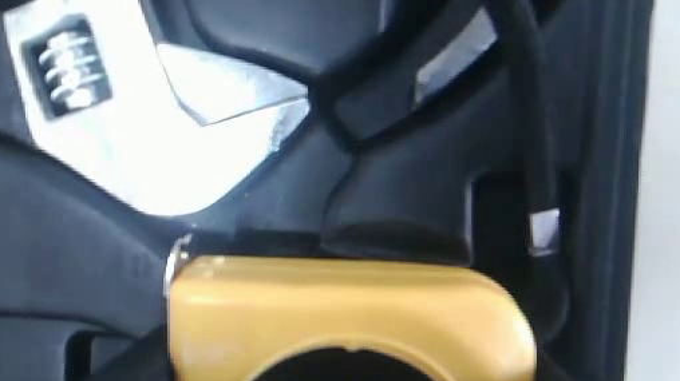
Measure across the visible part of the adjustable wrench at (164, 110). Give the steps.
Actual size: about 4.9 cm
Opposite edges: (23, 4), (248, 174)
Size in the image = sqrt((248 - 23)^2 + (174 - 4)^2) = 282 px
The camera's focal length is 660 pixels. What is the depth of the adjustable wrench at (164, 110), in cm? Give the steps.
Distance from the camera = focal length * actual size / size in the image = 660 * 4.9 / 282 = 11.5 cm
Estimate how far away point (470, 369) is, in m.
0.097
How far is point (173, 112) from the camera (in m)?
0.114
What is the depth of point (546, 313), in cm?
11.4
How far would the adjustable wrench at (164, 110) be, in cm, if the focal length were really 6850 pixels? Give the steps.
Distance from the camera = focal length * actual size / size in the image = 6850 * 4.9 / 282 = 119.0 cm
